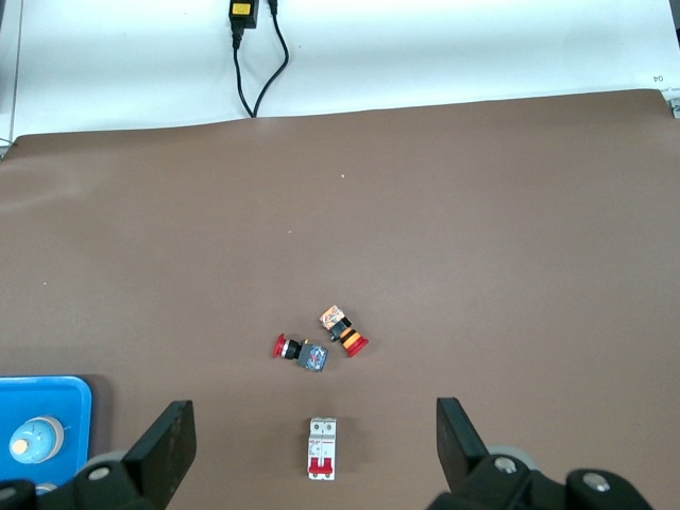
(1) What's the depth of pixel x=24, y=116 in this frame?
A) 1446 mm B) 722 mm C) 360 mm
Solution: B
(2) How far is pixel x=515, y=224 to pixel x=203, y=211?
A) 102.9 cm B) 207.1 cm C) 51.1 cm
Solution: C
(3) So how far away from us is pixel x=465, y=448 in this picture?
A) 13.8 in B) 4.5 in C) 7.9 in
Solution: B
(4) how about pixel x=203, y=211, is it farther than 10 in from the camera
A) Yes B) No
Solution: A
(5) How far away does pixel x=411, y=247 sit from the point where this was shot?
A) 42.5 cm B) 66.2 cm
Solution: B
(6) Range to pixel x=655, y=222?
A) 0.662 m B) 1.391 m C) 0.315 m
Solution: A
